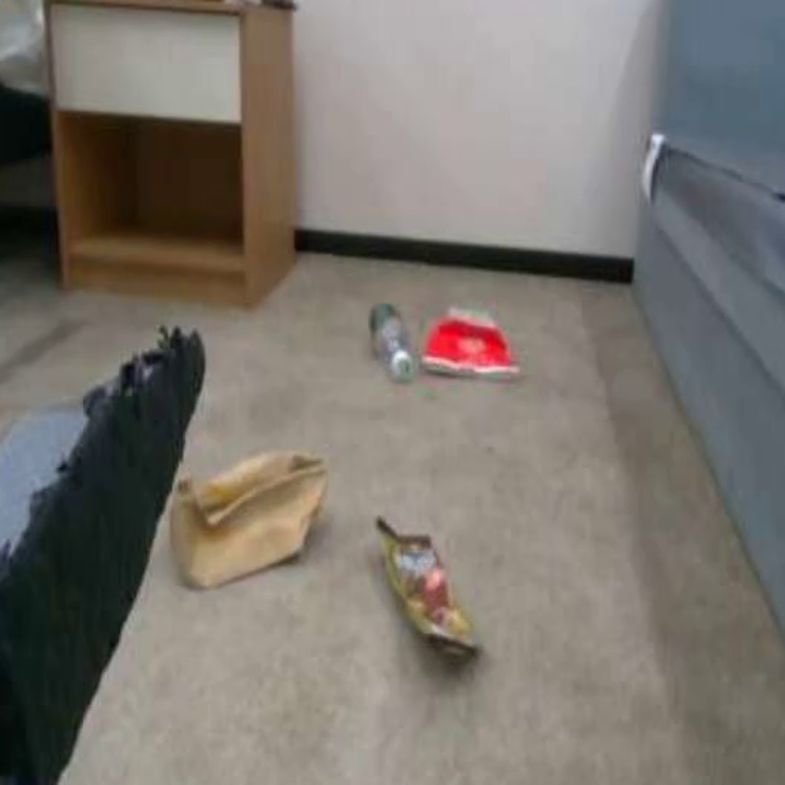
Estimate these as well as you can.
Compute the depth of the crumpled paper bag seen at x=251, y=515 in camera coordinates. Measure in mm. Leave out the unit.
782
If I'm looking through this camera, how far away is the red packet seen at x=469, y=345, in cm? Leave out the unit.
125
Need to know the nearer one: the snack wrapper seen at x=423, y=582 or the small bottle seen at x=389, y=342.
snack wrapper
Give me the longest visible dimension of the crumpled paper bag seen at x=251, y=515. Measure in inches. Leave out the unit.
7
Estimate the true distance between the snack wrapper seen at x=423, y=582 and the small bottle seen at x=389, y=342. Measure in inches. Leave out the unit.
21
